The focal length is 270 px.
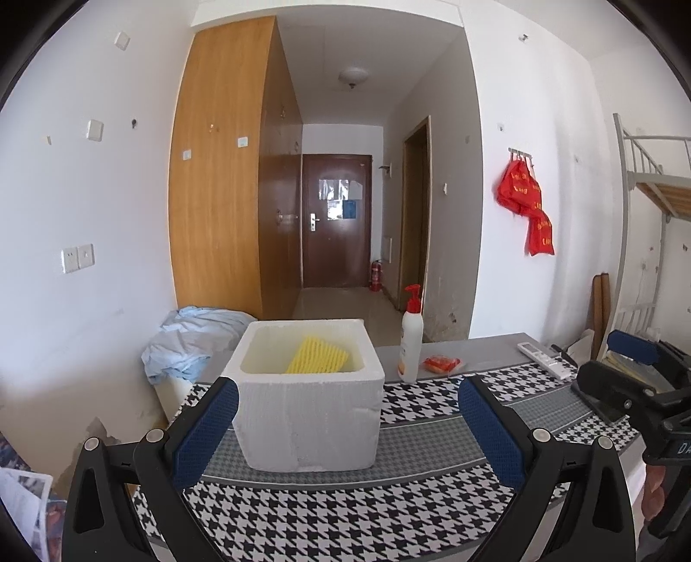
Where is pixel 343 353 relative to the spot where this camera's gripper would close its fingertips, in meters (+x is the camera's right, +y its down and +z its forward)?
(-0.005, 0.043, 0.255)

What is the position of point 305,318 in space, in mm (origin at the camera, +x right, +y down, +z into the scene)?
(-454, 193, 2837)

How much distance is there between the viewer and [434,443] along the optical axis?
0.35m

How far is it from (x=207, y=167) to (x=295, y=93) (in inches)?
72.82

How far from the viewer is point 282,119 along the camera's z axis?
1719 millimetres

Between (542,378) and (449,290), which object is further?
(449,290)

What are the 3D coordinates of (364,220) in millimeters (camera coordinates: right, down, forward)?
(255, -1181, 3775)

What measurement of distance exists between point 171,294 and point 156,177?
70.3cm

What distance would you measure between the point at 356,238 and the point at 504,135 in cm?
280.6

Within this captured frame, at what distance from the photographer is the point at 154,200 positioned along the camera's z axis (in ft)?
3.58

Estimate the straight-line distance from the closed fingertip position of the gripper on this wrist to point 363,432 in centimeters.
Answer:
19.8

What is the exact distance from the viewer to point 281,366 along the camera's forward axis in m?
0.41

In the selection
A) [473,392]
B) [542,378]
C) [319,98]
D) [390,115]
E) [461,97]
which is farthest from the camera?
[390,115]

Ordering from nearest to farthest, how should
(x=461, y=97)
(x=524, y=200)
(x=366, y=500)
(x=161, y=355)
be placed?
1. (x=366, y=500)
2. (x=161, y=355)
3. (x=524, y=200)
4. (x=461, y=97)

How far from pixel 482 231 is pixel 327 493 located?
58.31 inches

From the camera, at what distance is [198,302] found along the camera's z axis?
1444 millimetres

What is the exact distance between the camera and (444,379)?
1.694 ft

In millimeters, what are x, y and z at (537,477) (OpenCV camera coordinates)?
(51, 47, 45)

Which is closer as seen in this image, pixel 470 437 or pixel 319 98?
pixel 470 437

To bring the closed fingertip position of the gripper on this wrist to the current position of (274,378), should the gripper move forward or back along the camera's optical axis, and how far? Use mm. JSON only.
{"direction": "forward", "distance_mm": 128}

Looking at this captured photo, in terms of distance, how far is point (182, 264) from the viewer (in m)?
1.36

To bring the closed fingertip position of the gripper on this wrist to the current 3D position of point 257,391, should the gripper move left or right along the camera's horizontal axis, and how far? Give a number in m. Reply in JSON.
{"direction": "left", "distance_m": 0.092}

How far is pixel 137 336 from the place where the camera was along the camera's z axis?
1008mm

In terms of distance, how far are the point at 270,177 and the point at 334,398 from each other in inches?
64.88

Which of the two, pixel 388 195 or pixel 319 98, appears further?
pixel 388 195

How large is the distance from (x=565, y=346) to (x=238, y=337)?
243.5 cm

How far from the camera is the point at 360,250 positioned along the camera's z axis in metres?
3.91
